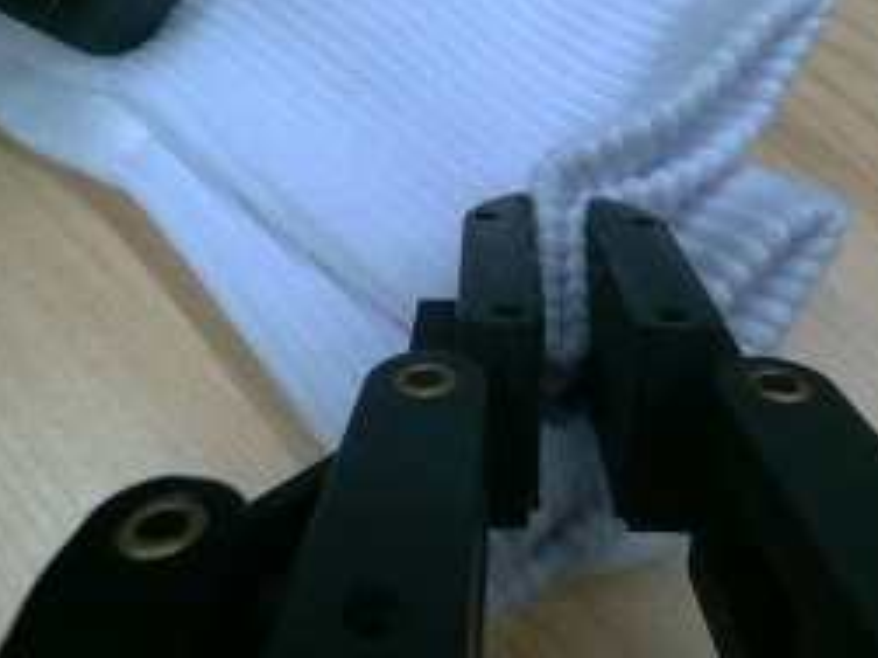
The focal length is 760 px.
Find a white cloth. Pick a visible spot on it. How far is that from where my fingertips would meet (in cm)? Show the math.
Where the fingertips would meet: pixel (555, 281), depth ≈ 11.2 cm
White cloth: pixel (407, 64), depth ≈ 12.9 cm
Forward = object depth - fingertip depth = 12.9 - 11.2 = 1.7 cm
Right of the fingertips ≈ -2.4 cm
Down from the fingertips ≈ -3.6 cm
Straight-line distance = √(forward² + right² + down²) = √(1.7² + (-2.4)² + (-3.6)²) = 4.6 cm
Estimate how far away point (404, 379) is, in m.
0.07
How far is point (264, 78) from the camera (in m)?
0.13
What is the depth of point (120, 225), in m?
0.12
